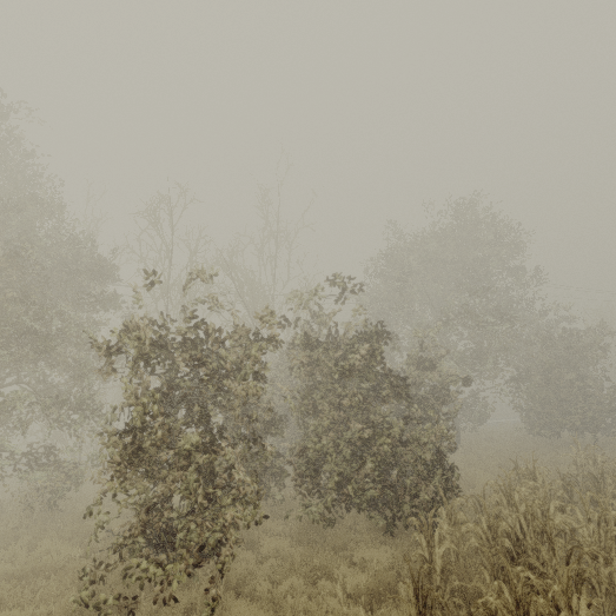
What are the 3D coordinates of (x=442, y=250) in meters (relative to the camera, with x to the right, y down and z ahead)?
(7.05, -3.03, 20.28)

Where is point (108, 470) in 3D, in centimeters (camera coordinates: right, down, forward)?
(-332, 271, 614)

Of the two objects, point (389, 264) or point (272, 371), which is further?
point (389, 264)

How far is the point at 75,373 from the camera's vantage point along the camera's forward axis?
39.4 ft

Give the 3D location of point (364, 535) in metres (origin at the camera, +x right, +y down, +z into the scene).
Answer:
(1.23, 5.02, 8.42)

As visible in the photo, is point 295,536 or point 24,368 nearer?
point 295,536

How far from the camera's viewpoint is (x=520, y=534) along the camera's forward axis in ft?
20.9

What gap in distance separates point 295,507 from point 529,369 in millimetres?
16459

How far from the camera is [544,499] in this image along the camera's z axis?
302 inches

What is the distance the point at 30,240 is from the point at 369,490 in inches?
507

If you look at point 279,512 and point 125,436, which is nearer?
point 125,436

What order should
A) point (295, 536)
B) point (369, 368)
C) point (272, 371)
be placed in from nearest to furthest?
1. point (369, 368)
2. point (295, 536)
3. point (272, 371)

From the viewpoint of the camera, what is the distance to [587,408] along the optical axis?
19.4 meters

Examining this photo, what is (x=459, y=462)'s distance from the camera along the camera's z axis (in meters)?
17.5

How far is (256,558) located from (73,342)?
9512 millimetres

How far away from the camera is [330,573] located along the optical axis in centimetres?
731

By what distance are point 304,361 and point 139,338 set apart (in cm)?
400

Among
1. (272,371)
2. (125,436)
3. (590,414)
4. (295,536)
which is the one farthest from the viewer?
(590,414)

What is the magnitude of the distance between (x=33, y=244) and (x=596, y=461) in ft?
62.9

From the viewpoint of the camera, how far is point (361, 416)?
9.76 metres

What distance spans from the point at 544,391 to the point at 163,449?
21135 mm

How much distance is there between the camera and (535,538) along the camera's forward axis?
614cm

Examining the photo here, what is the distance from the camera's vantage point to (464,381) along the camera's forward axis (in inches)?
510
